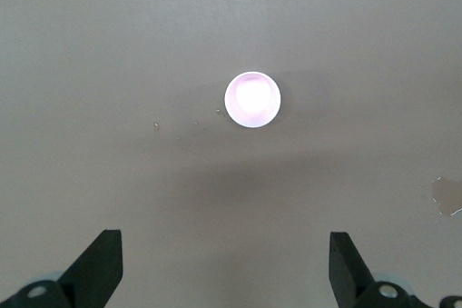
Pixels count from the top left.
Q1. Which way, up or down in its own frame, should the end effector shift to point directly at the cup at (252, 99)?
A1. up

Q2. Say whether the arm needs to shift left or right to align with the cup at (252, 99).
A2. right

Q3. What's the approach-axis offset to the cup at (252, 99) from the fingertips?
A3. 38.7 cm

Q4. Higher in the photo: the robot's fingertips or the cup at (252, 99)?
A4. the cup at (252, 99)

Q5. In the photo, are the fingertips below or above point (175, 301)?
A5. above

